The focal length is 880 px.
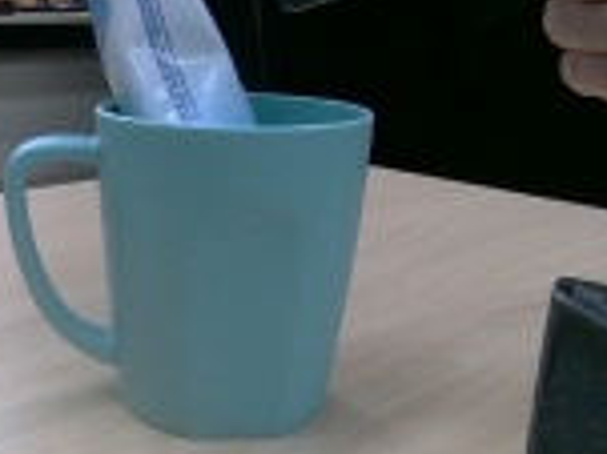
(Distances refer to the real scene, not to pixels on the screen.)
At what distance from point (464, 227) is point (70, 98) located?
1.405m

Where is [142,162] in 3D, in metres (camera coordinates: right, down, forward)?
(-0.046, -0.018, 0.247)

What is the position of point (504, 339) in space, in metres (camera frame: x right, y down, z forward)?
(0.081, 0.048, 0.388)

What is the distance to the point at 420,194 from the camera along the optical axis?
66.7cm

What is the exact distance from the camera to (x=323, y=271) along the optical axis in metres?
0.281

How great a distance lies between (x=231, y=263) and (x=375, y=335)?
0.134 meters

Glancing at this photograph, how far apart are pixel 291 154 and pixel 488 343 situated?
0.162 m

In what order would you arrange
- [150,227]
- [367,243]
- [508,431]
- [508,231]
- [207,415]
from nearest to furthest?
[150,227], [207,415], [508,431], [367,243], [508,231]

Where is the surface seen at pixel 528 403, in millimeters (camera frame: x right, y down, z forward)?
(77, 63, 326)

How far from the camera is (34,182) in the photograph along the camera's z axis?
1.797 metres

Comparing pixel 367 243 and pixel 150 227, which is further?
pixel 367 243

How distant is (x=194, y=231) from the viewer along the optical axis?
25.3 centimetres

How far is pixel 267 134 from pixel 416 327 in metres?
0.168

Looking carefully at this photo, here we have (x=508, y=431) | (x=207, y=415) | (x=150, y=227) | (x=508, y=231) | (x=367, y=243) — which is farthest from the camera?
(x=508, y=231)

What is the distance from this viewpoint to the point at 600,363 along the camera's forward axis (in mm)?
96

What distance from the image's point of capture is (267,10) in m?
1.603

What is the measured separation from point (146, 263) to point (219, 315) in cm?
2.8

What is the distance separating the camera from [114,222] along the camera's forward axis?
0.262 m

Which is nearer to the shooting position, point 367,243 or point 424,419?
point 424,419

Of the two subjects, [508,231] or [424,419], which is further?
[508,231]

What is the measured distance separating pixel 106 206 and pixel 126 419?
7.4cm

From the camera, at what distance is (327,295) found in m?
0.286

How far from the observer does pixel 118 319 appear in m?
0.276
